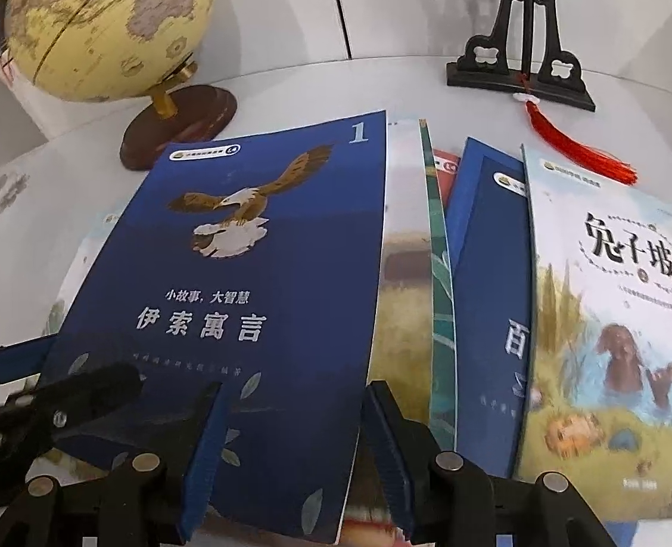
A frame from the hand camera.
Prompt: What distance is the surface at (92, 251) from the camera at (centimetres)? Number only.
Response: 26.1

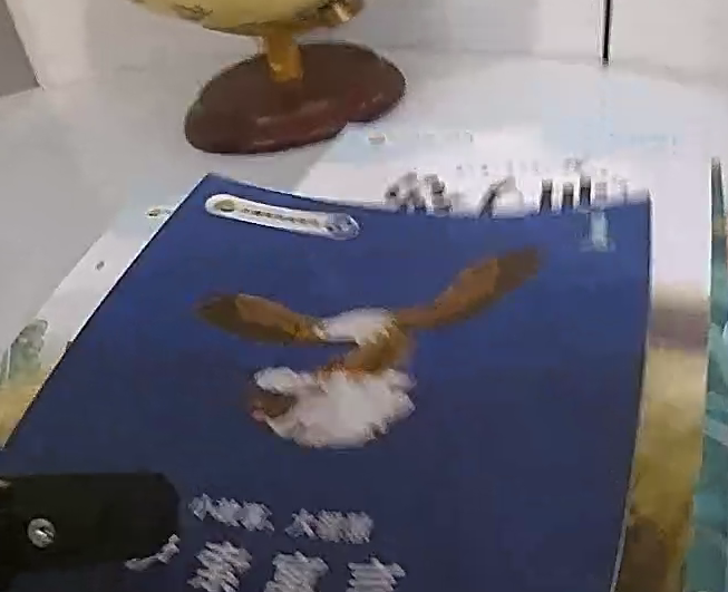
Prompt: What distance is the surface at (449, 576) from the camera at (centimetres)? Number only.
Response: 13.2

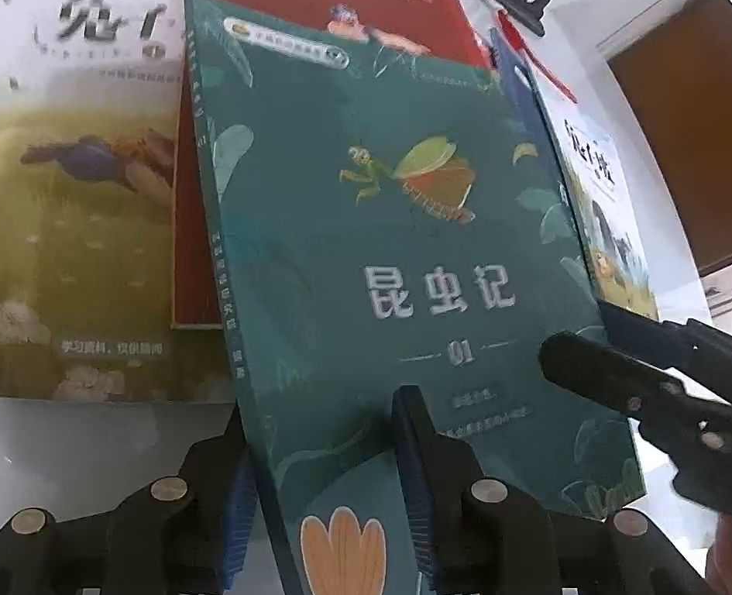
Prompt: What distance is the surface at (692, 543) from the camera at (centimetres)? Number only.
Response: 31.3

